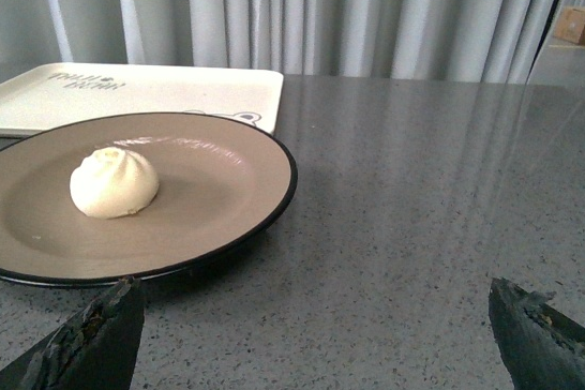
In the photo, does the large round beige-tan plate located at 11,222 appear to the left of the hand? Return a boolean.

true

How much distance separates the camera from the large round beige-tan plate located at 11,222, in meters?

Somewhere near 0.258 metres.

